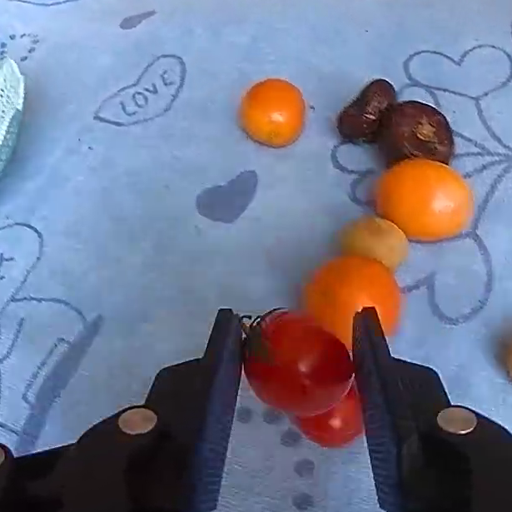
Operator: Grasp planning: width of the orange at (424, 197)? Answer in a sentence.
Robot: To grasp the orange at (424, 197), the gripper must open about 4.5 centimetres.
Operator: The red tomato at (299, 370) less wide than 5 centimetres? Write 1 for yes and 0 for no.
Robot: 1
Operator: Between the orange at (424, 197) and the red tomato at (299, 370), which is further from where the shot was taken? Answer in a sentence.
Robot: Out of the red tomato at (299, 370) and the orange at (424, 197), the one further from the camera is the orange.
